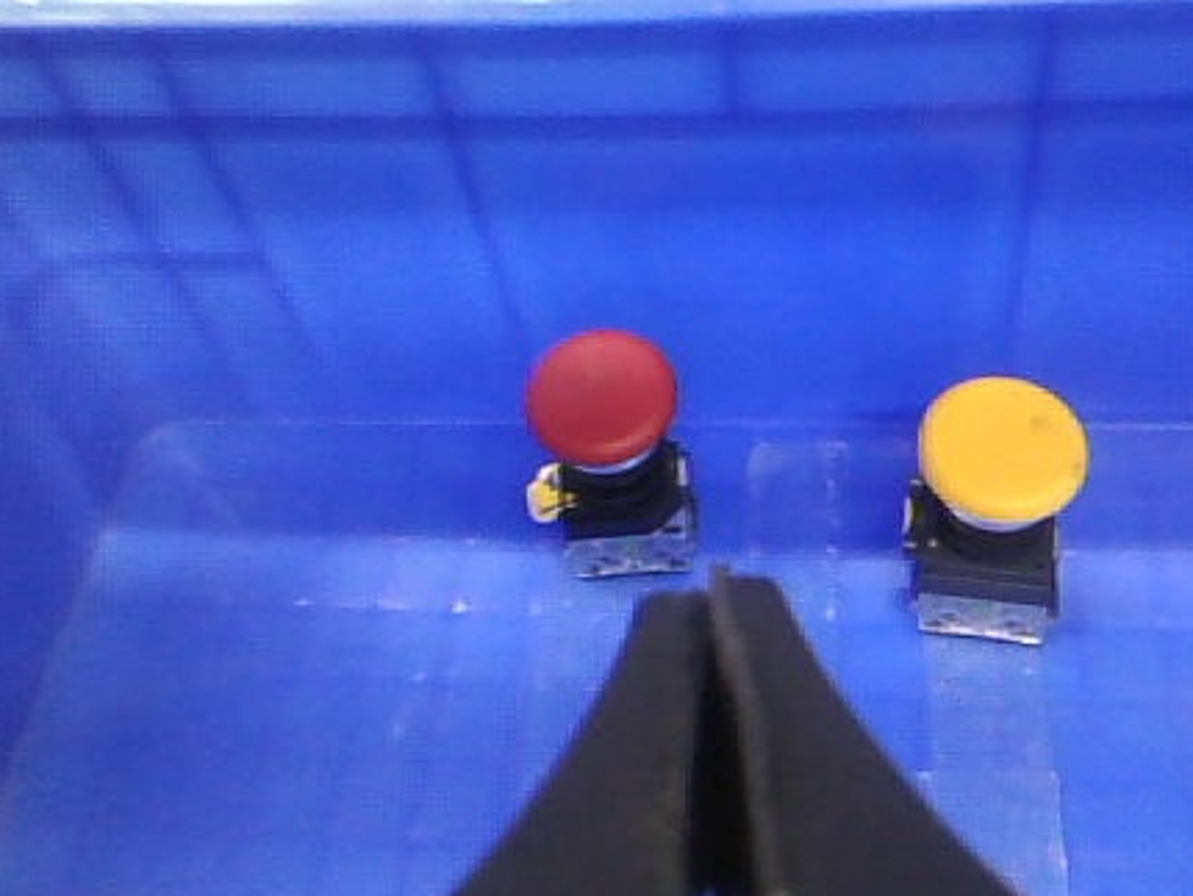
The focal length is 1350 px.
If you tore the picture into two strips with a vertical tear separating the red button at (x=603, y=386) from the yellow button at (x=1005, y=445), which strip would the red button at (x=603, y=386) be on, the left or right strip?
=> Left.
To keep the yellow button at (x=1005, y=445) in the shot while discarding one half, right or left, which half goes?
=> Left.
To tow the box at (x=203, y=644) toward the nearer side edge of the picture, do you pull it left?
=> Yes.
